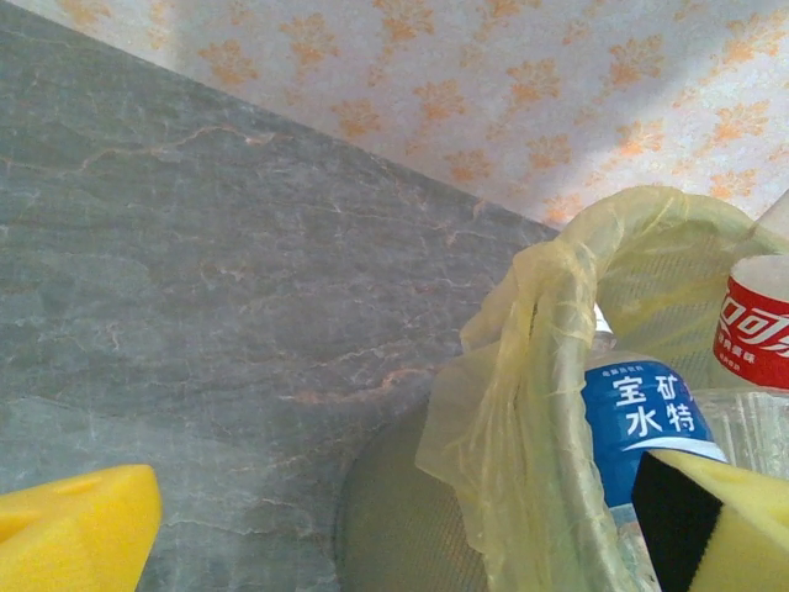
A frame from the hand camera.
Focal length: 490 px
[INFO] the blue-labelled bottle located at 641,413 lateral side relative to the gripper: Right
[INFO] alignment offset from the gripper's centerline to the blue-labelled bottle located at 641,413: 84 mm right, 35 mm down
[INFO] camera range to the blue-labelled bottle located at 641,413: 163 mm
